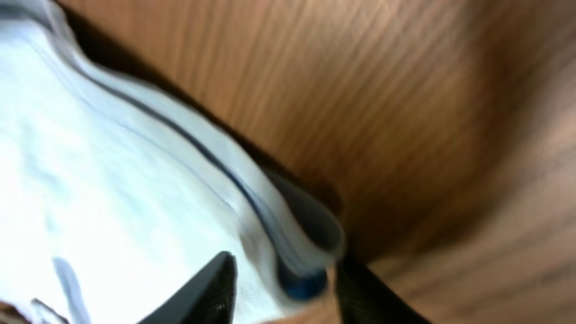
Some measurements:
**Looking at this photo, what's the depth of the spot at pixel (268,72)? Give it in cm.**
Somewhere near 6.9 cm.

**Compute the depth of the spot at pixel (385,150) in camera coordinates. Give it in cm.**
Around 6.8 cm.

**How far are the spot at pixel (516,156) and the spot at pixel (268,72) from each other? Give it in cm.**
Just about 5.5 cm.

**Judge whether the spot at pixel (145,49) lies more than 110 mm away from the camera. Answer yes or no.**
no

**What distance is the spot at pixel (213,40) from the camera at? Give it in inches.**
That's 2.7 in.

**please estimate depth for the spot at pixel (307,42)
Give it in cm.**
6.1 cm.

